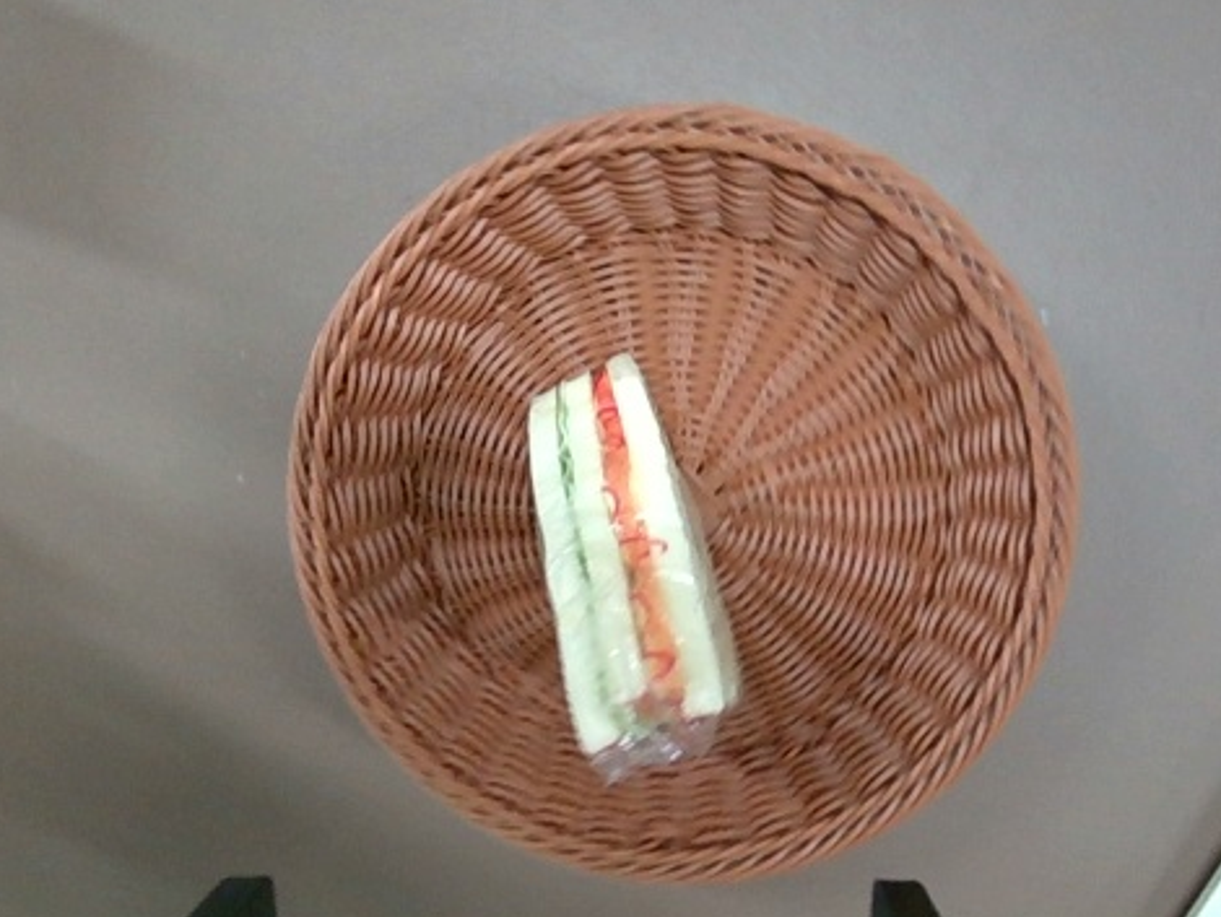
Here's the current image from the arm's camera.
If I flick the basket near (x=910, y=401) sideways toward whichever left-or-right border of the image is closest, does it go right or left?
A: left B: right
B
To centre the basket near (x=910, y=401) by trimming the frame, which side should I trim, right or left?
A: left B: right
A
